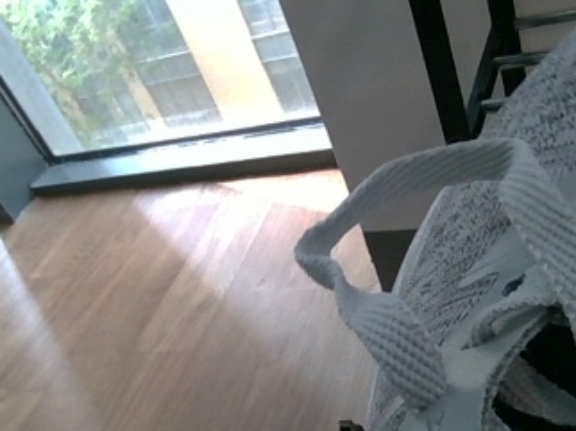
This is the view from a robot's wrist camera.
The spot at (188, 319) is at a depth of 3.4 feet.
The camera sees the spot at (13, 233) at a depth of 5.0 feet.
The 3D distance between the spot at (25, 206) and the spot at (188, 319) comes to 2.3 feet.
The spot at (449, 324) has a depth from the camera of 0.3 feet.
In camera coordinates, the spot at (25, 206) has a depth of 5.1 feet.
The range from the camera to the spot at (86, 288) is 4.0 feet.
The range from the camera to the spot at (118, 172) is 4.8 feet.
